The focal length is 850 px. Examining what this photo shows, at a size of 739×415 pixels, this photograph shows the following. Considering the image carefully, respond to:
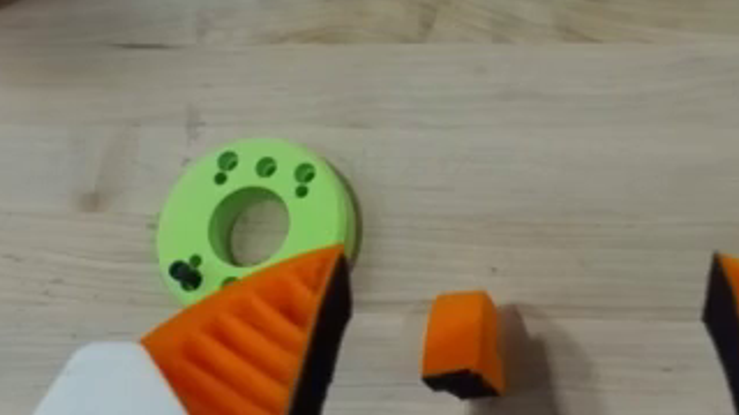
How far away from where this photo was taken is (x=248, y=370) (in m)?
0.146

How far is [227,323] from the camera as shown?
0.160 metres

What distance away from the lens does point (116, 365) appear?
142 mm

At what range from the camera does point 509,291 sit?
22.5 cm

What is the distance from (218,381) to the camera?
144 millimetres

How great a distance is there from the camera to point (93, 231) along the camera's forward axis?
259 mm
